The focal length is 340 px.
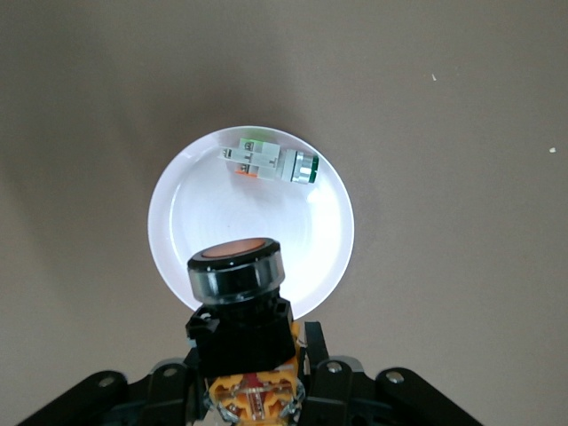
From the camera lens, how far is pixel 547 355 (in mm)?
339

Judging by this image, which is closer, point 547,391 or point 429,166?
point 429,166

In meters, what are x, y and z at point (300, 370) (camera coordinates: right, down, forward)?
(0.005, 0.057, 0.125)

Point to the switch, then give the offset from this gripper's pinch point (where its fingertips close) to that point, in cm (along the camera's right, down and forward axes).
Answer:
(235,297), offset (-0.6, -3.2, -5.0)

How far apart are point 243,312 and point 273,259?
0.021 metres

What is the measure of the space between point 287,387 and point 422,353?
271 millimetres

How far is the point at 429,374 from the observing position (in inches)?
13.59

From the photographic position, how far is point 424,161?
0.313 m

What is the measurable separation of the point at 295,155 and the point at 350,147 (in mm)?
58

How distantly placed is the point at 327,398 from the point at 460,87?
0.989 feet

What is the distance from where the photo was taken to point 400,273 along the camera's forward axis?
0.330m

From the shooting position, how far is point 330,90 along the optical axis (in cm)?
30.5

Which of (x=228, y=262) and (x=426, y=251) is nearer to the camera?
(x=228, y=262)

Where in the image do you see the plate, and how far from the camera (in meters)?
(182,222), 0.323 meters

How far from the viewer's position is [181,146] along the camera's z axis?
31.4cm

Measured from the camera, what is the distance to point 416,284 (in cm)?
33.1

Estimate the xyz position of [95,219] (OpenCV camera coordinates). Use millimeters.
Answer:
(-182, 5, 325)

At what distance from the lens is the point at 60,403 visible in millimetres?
99

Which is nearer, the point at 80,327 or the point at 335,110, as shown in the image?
the point at 335,110
